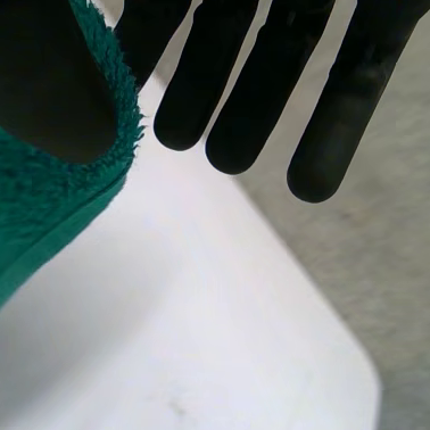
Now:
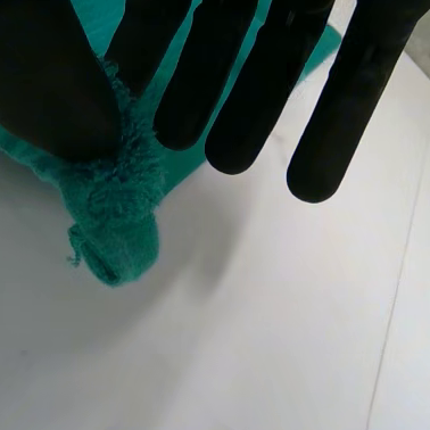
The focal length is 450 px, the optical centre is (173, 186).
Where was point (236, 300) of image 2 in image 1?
out of view
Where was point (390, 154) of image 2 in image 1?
[271, 401]
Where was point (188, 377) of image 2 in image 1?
out of view
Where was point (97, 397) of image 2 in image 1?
out of view
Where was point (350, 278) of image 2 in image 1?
out of view
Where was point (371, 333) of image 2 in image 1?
out of view
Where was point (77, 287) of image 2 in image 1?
out of view
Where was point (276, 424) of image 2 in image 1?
out of view
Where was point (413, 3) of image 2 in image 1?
on the gripper
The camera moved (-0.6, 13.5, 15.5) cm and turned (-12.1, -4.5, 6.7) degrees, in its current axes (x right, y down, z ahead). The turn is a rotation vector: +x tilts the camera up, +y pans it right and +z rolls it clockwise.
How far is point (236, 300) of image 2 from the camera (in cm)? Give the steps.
Match in image 1: out of view, so can't triangulate
Depth ≈ 17.9 cm
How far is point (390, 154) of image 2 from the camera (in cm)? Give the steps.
Match in image 1: (271, 401)
Lens distortion: small
Corrected for the turn = (271, 401) rotated by (12.1, 4.5, -6.7) degrees = (318, 283)
Parallax in y = 283 - 154 = 129 px
Pixels from centre = 283 - 186 = 97 px
Depth = (focal length × move down - pixels from centre × move ahead) / parallax = (450 × 13.5 - 97 × 15.5) / 129 = (6075 - 1503.5) / 129 = 4571.5 / 129 = 35.4 cm
